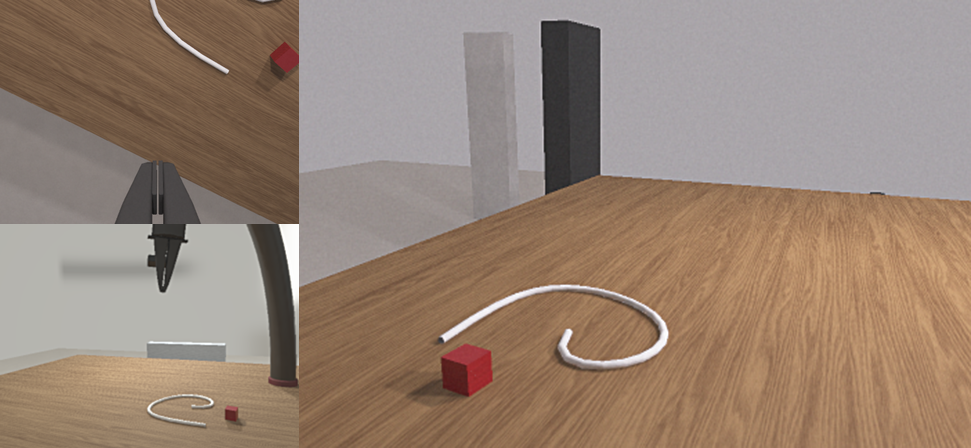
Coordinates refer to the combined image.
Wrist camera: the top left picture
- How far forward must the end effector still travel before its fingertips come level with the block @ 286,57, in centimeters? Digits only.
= 24.9
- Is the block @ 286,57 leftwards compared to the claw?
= No
